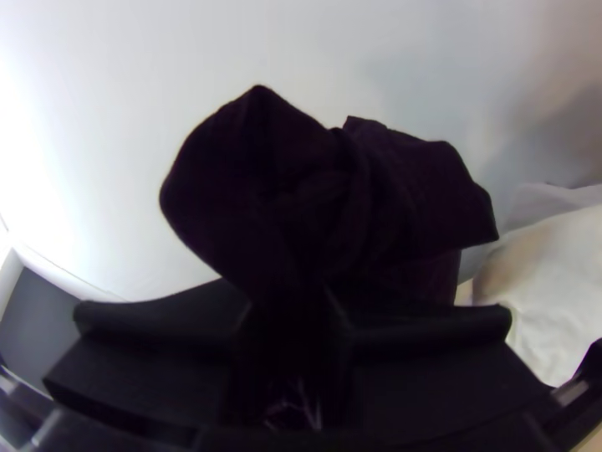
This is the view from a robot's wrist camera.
The range from the camera to the point at <268, 40> is 11.0 inches.
The range from the camera to the point at <86, 164> is 17.7 inches.
The range from the camera to the point at <128, 62> is 11.4 inches.
The range from the camera to the point at <67, 160> is 17.4 inches.
The range from the camera to the point at <94, 23> is 9.2 inches.
The range from the camera to the point at <329, 190> is 3.4 inches.
The actual distance between the point at <94, 23> and the point at <329, 190> is close to 16.1 inches.
